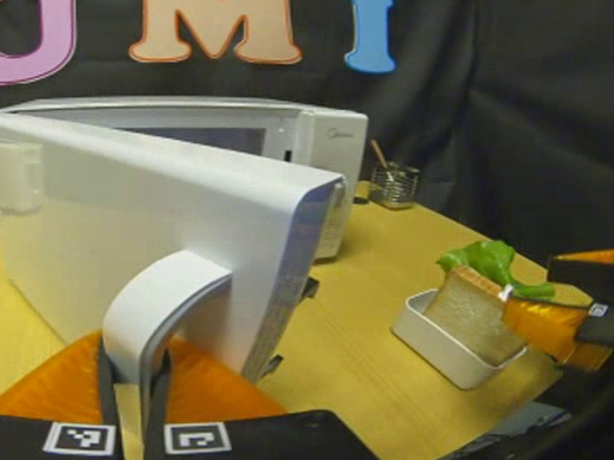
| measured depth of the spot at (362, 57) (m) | 0.815 |
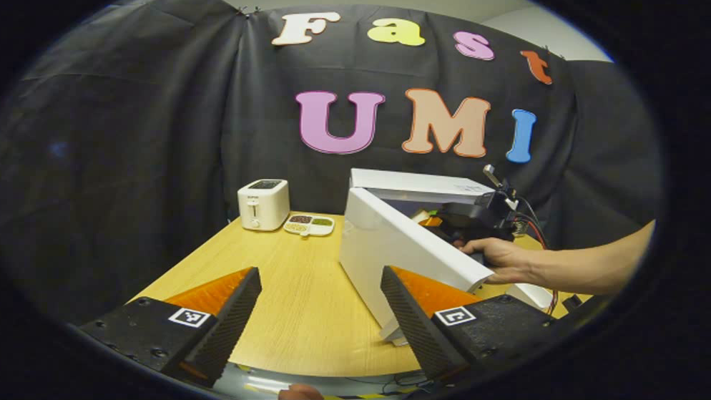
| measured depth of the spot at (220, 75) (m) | 0.621 |
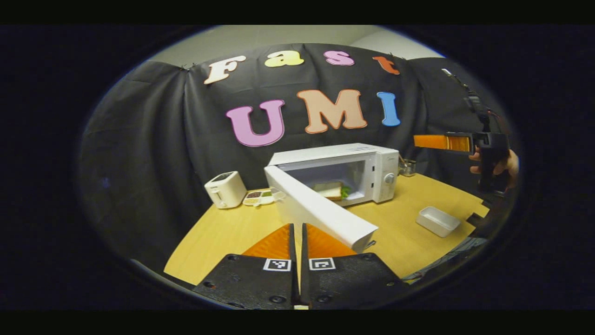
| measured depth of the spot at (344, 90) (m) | 0.666 |
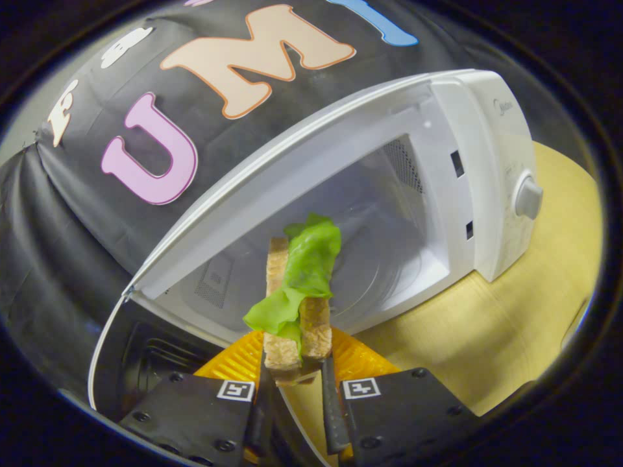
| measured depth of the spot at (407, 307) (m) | 0.217 |
